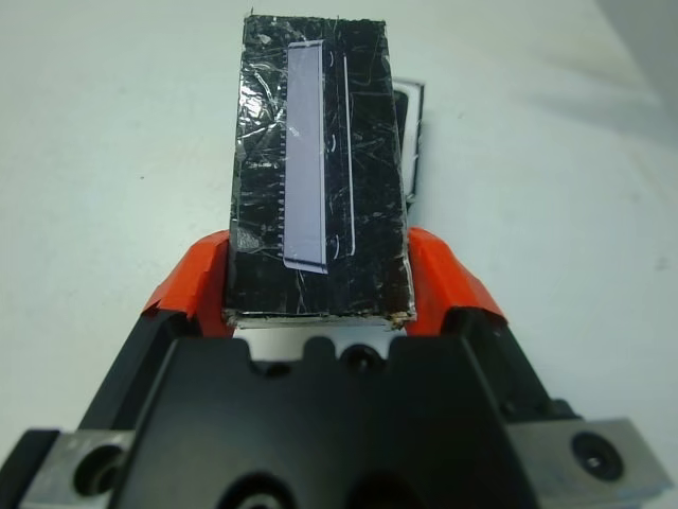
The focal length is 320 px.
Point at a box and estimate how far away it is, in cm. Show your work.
Pixel: (319, 246)
Opposite edges: (234, 171), (398, 171)
Size in the image = 398 − 234 = 164 px
True size ≈ 5.8 cm
Depth = focal length × true size / size in the image = 320 × 5.8 / 164 = 11.3 cm
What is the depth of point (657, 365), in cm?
13.4
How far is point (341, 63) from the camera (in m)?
0.126
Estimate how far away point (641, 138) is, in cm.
22.8
